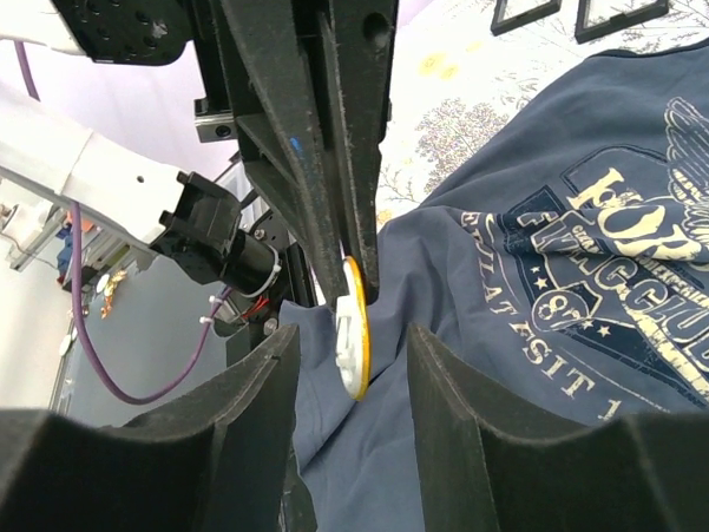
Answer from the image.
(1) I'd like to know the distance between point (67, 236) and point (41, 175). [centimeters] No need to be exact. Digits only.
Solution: 101
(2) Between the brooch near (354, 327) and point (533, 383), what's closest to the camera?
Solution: brooch near (354, 327)
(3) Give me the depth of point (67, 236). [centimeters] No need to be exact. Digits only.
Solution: 124
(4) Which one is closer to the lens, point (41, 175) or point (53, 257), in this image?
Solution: point (41, 175)
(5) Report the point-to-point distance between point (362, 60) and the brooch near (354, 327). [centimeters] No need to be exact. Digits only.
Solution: 8
